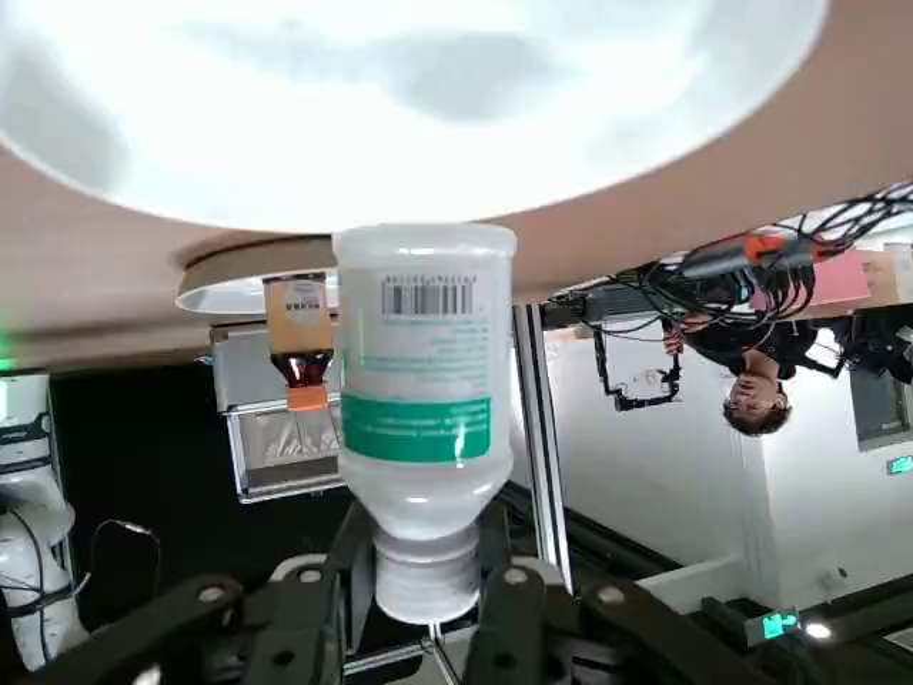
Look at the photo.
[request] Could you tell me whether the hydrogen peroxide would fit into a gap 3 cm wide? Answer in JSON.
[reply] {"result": false}
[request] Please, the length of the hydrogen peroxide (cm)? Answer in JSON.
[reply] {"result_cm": 9.9}
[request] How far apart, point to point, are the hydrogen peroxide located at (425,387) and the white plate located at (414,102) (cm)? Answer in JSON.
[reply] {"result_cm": 8.7}
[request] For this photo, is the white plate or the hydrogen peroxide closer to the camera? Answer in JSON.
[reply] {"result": "hydrogen peroxide"}
